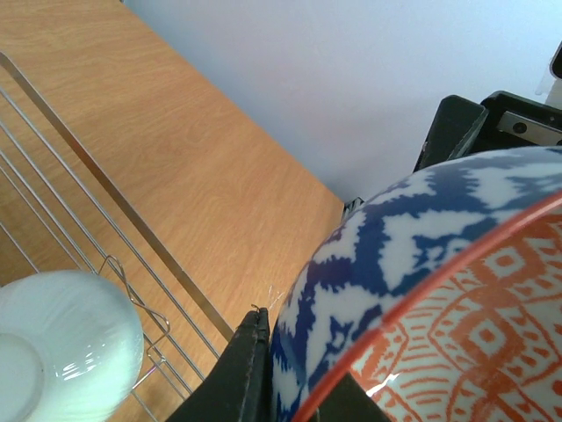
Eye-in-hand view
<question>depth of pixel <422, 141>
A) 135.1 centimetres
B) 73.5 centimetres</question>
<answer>B</answer>
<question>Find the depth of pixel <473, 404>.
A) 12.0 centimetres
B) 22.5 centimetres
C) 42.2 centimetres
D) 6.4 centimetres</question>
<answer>A</answer>
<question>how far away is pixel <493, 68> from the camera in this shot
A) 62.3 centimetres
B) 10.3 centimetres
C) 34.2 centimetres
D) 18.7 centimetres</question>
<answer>A</answer>
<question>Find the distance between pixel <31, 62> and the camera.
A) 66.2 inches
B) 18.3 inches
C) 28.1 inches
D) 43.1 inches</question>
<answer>B</answer>
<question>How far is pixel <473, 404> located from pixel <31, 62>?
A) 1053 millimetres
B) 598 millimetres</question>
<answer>B</answer>
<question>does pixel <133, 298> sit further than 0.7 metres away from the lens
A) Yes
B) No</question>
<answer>B</answer>
